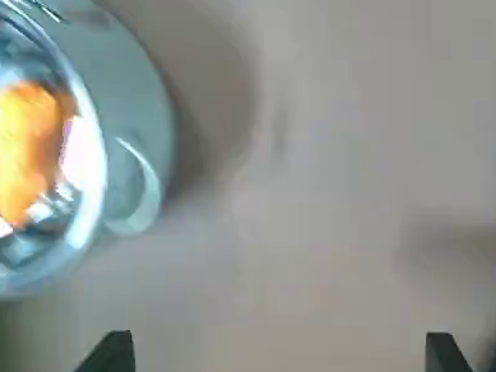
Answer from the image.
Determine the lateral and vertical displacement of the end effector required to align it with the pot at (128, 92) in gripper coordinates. left: 14.1 centimeters / up: 8.4 centimeters
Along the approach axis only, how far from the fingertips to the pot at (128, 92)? 25.8 centimeters
